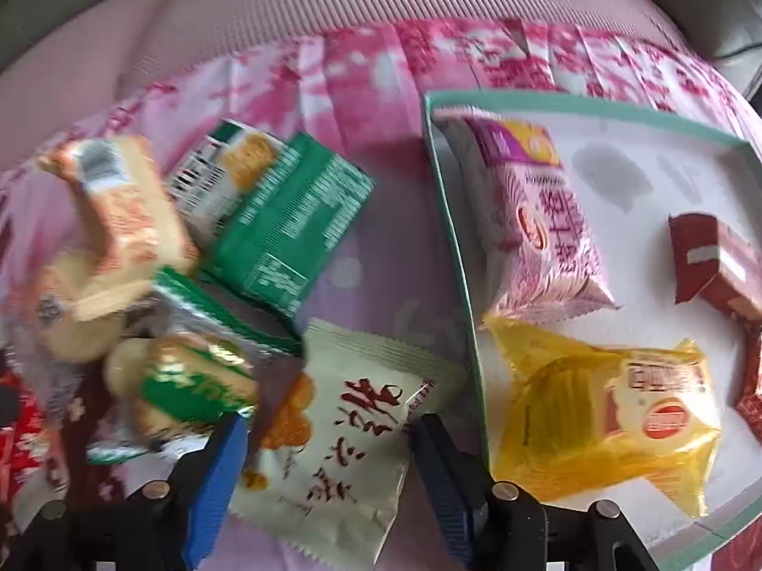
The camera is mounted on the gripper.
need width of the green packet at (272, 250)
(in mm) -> 39mm
